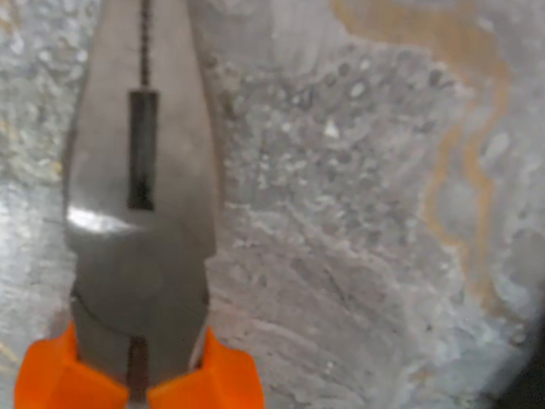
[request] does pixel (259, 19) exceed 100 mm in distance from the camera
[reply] No
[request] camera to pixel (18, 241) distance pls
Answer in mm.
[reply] 74 mm
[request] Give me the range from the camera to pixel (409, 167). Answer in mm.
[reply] 84 mm
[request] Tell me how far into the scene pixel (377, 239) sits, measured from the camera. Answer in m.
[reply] 0.087 m
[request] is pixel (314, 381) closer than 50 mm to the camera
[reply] No
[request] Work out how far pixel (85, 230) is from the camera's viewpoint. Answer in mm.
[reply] 59 mm
